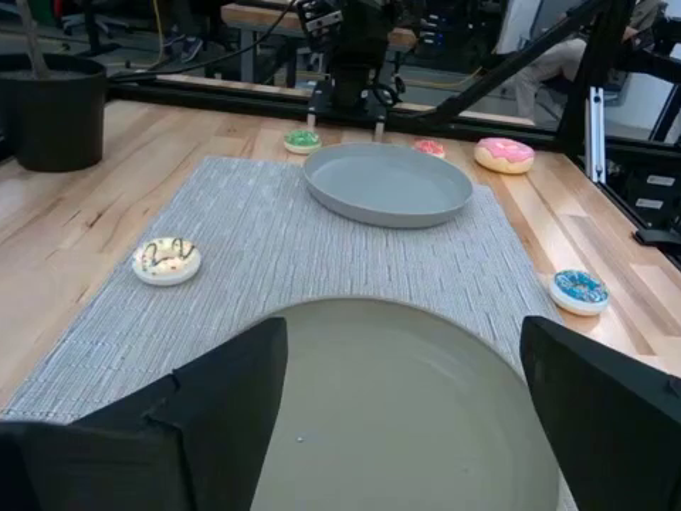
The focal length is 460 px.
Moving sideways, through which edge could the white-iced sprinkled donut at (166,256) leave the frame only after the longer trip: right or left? Right.
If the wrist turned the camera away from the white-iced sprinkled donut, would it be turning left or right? Right.
